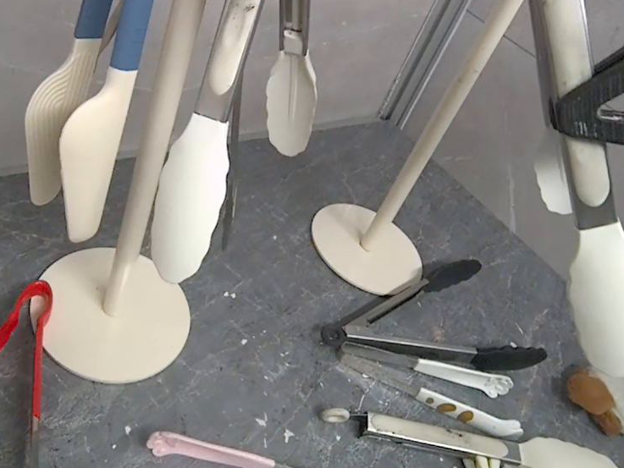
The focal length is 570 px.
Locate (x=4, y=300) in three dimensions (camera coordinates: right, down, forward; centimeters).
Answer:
(-26.2, 5.3, 44.7)

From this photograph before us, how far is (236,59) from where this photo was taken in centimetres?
27.2

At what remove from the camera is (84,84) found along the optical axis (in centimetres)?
27.2

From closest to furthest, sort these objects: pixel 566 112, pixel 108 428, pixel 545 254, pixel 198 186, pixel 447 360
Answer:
pixel 566 112, pixel 198 186, pixel 108 428, pixel 447 360, pixel 545 254

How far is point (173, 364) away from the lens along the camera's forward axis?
475 millimetres

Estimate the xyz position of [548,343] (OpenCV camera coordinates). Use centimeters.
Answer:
(26.1, 11.7, 69.9)

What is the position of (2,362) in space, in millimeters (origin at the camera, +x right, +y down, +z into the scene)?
(-243, 94, 410)

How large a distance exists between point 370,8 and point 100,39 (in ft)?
1.931

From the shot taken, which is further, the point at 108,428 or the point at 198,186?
the point at 108,428

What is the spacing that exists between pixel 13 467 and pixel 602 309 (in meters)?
0.369

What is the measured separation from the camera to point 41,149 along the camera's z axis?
0.925 ft

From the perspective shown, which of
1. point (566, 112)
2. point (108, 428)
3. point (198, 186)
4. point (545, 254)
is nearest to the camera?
point (566, 112)

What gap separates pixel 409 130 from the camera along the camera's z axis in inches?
38.60

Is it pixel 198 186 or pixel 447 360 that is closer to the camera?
pixel 198 186

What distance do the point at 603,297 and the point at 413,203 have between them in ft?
1.671

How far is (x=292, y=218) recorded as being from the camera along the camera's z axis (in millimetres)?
679

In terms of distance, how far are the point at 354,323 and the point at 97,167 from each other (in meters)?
0.361

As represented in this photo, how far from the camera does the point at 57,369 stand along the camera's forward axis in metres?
0.427

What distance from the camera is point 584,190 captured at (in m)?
0.280

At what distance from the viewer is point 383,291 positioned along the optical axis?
645mm

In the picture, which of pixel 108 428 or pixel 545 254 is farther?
pixel 545 254

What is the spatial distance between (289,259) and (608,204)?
38.1cm

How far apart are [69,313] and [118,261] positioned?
0.066 m
